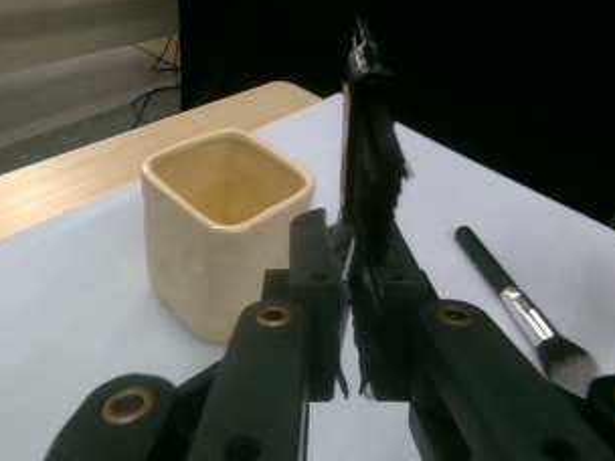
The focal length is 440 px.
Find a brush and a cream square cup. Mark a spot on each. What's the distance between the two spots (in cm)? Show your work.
Brush: pixel (569, 364), depth ≈ 30.4 cm
Cream square cup: pixel (227, 191), depth ≈ 31.6 cm
Offset in the image plane ≈ 26.9 cm
Depth offset = 31.6 − 30.4 = 1.2 cm
Straight-line distance = √(offset in the image plane² + depth offset²) = √(26.9² + 1.2²) = 26.9 cm
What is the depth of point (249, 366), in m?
0.061
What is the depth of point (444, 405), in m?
0.067
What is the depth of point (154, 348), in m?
0.281
